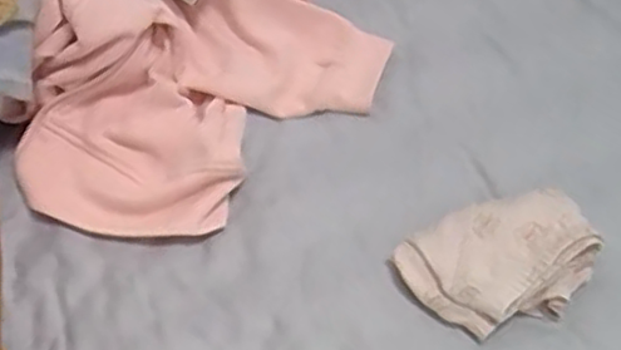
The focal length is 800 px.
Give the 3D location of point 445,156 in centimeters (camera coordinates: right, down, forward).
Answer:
(11.5, -1.6, 66.9)

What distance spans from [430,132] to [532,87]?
113mm

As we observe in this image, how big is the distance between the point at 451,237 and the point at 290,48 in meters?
0.25

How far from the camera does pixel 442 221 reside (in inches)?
23.82

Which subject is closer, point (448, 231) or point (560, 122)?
point (448, 231)

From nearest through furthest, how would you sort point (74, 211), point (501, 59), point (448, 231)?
1. point (448, 231)
2. point (74, 211)
3. point (501, 59)

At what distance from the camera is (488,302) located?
550 mm

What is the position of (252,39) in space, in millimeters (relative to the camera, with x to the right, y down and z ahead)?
(-53, -125, 731)

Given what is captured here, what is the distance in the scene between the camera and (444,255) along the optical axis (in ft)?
1.90

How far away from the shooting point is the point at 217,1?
73.6cm

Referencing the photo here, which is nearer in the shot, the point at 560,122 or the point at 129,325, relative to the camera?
the point at 129,325

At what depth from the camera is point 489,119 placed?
0.69 metres

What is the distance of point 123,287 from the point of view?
2.025ft

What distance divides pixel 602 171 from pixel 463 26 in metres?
0.21

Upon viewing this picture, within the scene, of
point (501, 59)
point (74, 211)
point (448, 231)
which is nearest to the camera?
point (448, 231)

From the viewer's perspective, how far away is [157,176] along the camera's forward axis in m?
0.67

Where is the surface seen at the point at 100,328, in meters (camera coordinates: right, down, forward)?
(-0.152, 0.111, 0.596)

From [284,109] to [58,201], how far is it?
0.659ft

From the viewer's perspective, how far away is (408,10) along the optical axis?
0.78 meters

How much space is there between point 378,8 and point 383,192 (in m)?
0.23

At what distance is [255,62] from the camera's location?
71.5 centimetres

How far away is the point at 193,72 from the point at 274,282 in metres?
0.21
